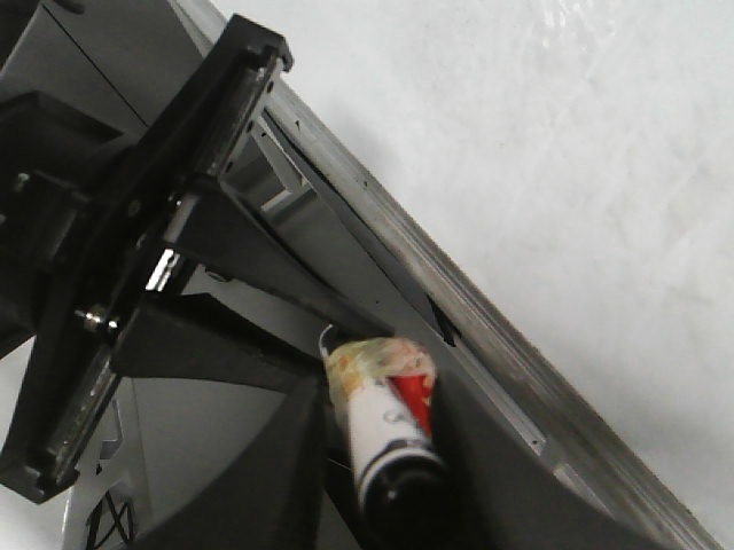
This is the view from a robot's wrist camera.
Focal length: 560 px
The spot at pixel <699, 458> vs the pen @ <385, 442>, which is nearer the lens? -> The pen @ <385, 442>.
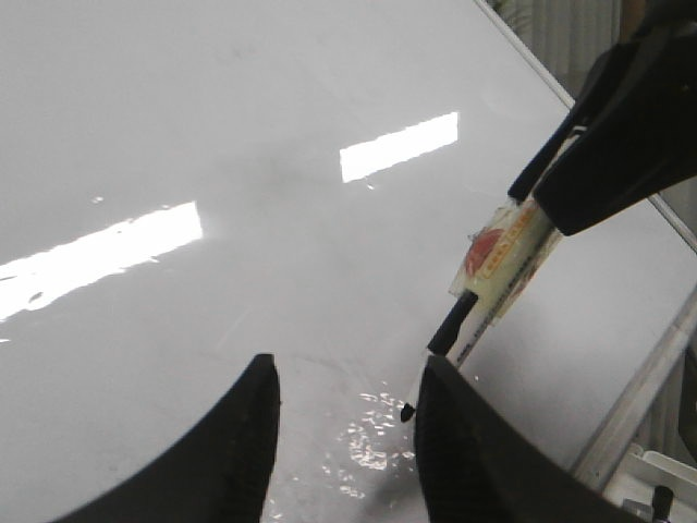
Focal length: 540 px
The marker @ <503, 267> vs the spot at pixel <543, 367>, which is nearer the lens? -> The marker @ <503, 267>.
